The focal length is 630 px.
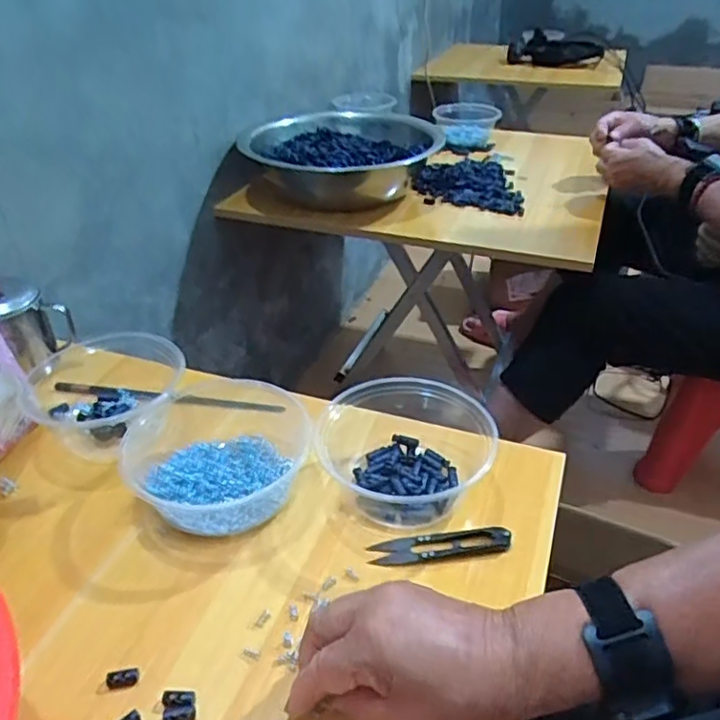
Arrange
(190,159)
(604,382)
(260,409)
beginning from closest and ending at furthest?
(260,409)
(190,159)
(604,382)

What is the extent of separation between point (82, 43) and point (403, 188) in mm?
497

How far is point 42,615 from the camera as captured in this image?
16.73 inches

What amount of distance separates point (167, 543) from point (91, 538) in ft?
0.195

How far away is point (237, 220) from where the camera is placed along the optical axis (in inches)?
39.26

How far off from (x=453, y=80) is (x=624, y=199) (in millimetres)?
834

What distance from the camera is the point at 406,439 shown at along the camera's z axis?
1.748 ft

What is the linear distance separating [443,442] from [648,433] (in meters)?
0.914

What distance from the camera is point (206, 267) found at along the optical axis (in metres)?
1.018

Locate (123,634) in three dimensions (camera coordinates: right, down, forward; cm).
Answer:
(-15.4, 17.9, 41.2)

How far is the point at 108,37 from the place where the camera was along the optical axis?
730mm

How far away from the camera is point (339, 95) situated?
1.308m

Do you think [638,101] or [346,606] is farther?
[638,101]

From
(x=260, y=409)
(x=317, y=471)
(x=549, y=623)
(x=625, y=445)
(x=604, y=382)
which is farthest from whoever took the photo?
(x=604, y=382)

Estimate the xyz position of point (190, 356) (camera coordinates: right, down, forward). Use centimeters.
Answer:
(-27.9, -0.5, 103.9)

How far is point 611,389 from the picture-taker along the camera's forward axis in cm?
141.8

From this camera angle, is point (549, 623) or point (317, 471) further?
point (317, 471)

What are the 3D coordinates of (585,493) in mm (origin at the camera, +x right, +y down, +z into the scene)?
(420, 248, 1174)

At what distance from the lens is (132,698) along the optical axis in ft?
1.240

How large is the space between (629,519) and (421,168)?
28.78 inches

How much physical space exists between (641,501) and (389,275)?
91.6cm

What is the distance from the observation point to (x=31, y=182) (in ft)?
2.197

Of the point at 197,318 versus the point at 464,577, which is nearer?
the point at 464,577
